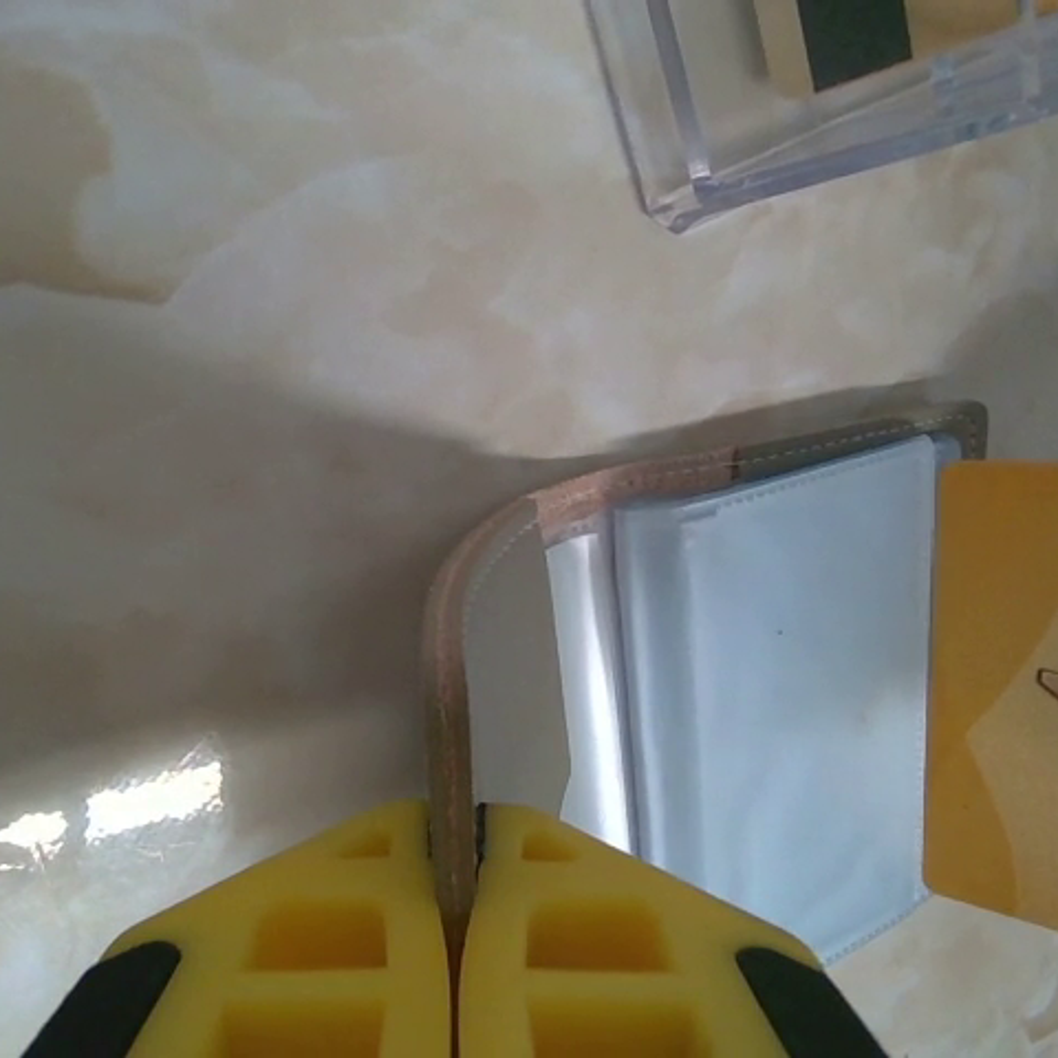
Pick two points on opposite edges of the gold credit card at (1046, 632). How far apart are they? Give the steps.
Physical size ≈ 8.1 cm
Edges: (1046, 463), (1046, 926)
Size in pixels = 926 - 463 = 463 px
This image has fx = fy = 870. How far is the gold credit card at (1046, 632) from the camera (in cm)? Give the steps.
Distance from the camera = focal length × physical size / size in pixels = 870 × 8.1 / 463 = 15.2 cm
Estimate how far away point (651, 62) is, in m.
0.12
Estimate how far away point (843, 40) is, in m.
0.12
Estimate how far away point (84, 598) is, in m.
0.10
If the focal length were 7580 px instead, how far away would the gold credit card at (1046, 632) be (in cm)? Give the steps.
Distance from the camera = focal length × physical size / size in pixels = 7580 × 8.1 / 463 = 132.6 cm
